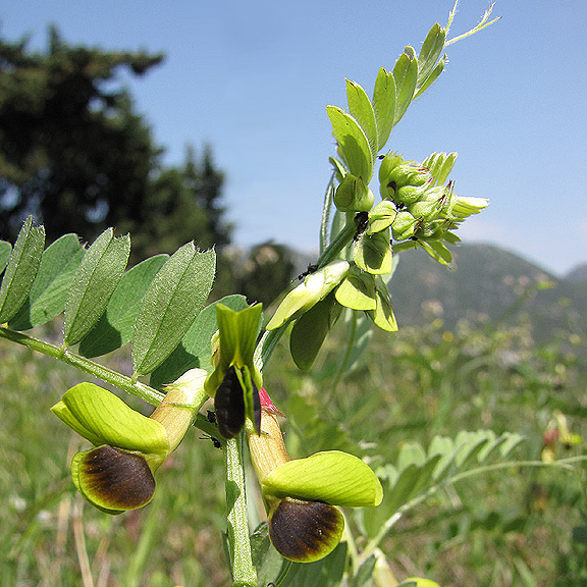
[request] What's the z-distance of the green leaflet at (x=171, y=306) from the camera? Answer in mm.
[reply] 130
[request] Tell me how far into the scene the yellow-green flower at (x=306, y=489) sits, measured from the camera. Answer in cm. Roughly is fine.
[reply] 10
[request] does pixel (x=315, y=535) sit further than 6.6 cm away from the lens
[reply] yes
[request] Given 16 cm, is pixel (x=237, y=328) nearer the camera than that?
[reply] yes
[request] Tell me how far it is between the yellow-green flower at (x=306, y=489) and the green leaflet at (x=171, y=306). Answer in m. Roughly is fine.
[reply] 0.04
